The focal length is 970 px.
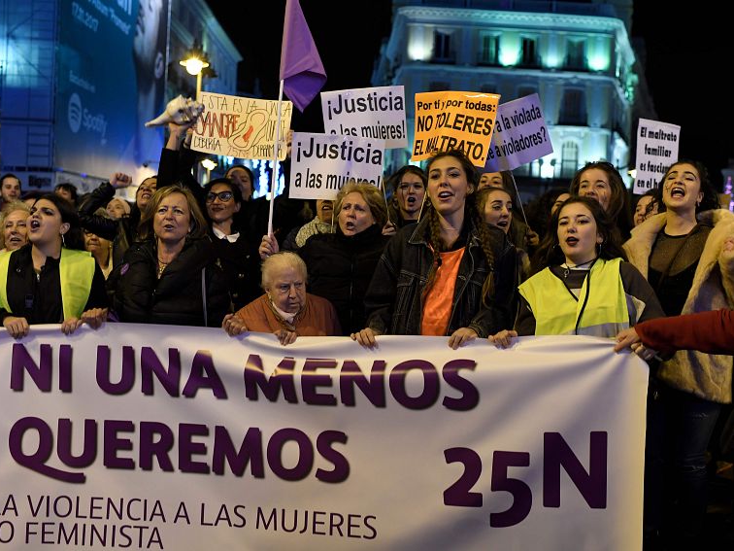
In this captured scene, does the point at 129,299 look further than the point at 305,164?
No

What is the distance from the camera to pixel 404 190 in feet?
23.1

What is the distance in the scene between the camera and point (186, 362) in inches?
190

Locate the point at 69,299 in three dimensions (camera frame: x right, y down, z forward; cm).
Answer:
(-159, 13, 518)

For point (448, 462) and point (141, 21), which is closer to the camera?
point (448, 462)

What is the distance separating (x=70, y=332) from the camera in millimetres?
4858

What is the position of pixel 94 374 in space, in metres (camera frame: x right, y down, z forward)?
(-1.35, 0.49, 4.83)

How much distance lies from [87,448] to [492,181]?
164 inches

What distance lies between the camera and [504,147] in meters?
8.14

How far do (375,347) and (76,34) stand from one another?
23.5 m

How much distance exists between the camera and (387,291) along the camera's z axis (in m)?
5.12

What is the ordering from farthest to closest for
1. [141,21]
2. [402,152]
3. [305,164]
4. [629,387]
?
[402,152] > [141,21] > [305,164] > [629,387]

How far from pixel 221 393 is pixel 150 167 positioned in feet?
94.6

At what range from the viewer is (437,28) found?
54536mm

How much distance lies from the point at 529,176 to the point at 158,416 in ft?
162

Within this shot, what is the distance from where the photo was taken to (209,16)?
54.3 meters

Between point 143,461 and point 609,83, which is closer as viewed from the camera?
point 143,461

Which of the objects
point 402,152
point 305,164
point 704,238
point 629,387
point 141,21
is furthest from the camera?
point 402,152

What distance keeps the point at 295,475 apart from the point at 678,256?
8.00 feet

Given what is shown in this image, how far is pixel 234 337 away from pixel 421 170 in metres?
2.82

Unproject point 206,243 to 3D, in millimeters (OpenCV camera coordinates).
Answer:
(-884, -176, 5338)

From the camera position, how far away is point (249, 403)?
187 inches

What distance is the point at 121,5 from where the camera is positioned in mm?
28943
